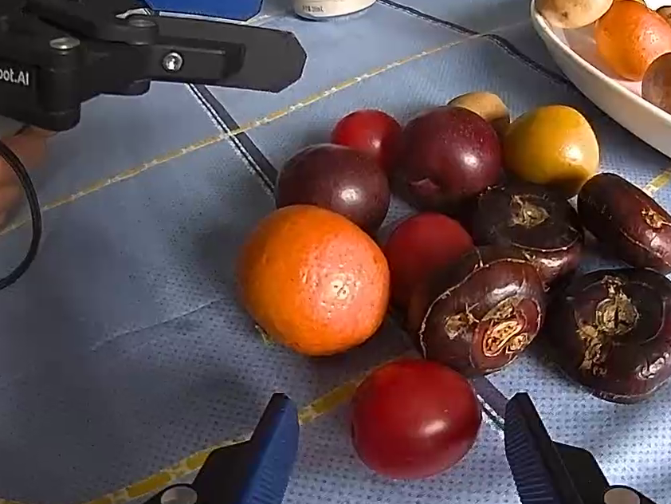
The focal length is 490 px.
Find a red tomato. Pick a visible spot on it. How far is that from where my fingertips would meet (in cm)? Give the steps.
Where the fingertips would meet: pixel (407, 415), depth ≈ 12.9 cm
Red tomato: pixel (417, 417), depth ≈ 11.0 cm
Ahead = object depth − fingertip depth = 11.0 − 12.9 = -1.9 cm
Right of the fingertips ≈ 0.2 cm
Down from the fingertips ≈ -0.5 cm
Straight-line distance = √(ahead² + right² + down²) = √((-1.9)² + 0.2² + (-0.5)²) = 2.0 cm
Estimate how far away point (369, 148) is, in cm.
18.1
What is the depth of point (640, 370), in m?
0.122
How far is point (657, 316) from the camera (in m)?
0.129
